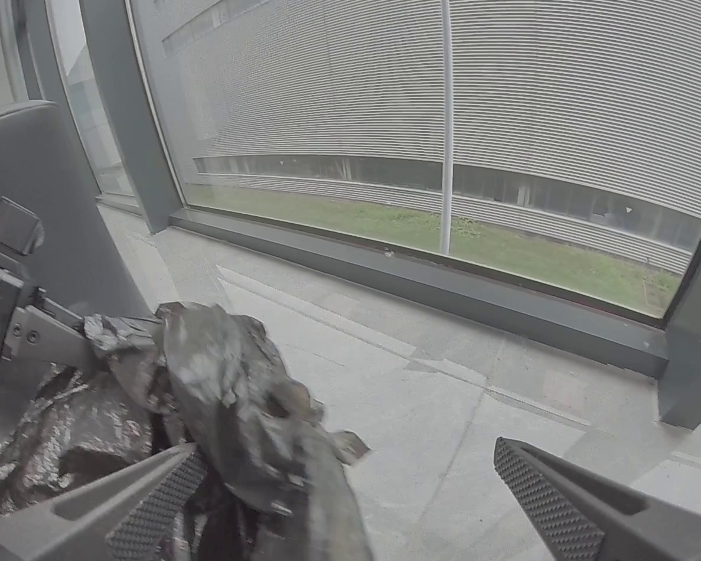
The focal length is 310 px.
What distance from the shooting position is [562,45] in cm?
28.4

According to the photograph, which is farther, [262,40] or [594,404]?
[262,40]

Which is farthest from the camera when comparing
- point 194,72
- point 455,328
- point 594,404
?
point 194,72

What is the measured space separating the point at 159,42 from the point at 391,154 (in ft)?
2.62

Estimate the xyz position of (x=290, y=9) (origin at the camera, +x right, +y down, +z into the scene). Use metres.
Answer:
(-0.106, -0.499, 0.447)

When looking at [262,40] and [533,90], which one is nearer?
[533,90]

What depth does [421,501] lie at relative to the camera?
0.921 ft

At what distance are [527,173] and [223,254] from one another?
2.324ft

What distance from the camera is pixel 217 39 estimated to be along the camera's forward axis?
568 mm

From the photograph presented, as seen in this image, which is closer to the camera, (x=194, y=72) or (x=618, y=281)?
(x=618, y=281)

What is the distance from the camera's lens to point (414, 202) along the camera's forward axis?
1.787 feet

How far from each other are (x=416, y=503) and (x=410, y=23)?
24.71 inches

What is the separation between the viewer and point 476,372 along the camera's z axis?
407 millimetres

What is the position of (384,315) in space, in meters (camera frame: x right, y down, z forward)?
(0.058, 0.060, 0.523)

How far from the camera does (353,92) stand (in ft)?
1.61

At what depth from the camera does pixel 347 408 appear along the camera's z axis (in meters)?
0.39

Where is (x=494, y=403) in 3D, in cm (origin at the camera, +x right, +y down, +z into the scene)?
(19.0, 16.0, 36.3)

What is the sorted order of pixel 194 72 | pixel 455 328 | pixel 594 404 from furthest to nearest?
pixel 194 72 > pixel 455 328 > pixel 594 404

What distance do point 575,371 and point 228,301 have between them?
0.64 metres

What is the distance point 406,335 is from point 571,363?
0.853 feet

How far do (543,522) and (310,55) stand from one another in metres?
0.65

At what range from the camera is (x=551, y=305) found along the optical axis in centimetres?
43.1

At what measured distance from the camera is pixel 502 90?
14.33 inches
